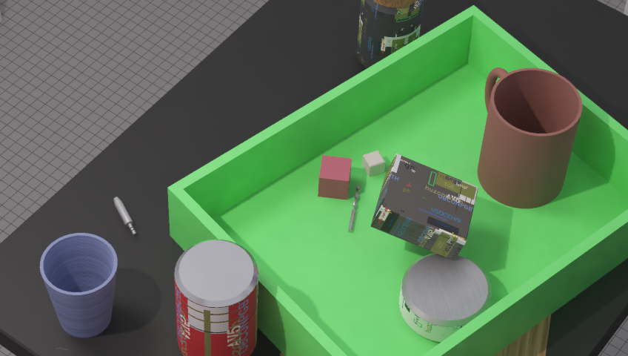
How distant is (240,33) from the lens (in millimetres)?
1748

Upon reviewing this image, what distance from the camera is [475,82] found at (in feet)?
5.61

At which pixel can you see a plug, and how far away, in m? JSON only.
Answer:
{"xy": [124, 214], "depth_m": 1.573}

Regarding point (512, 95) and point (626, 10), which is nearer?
point (512, 95)

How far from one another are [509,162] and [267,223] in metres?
0.24

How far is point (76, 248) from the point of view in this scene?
1471 millimetres

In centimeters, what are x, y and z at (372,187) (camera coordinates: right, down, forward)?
(5.9, 0.9, 161.4)

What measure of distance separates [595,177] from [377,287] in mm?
268

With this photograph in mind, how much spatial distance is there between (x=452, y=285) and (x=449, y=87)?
288mm

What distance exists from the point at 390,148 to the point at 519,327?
25.6 cm

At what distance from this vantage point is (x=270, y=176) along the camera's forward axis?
1.60 meters

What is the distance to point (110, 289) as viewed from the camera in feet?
4.74

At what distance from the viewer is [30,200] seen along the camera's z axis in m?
2.75

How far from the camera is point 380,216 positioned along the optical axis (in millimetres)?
1496

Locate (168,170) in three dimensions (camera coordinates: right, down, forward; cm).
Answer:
(-14.8, -0.7, 162.1)

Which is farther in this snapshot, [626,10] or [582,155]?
[626,10]

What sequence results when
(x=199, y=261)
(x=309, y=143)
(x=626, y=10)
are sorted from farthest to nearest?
(x=626, y=10) → (x=309, y=143) → (x=199, y=261)

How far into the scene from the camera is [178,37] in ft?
9.86
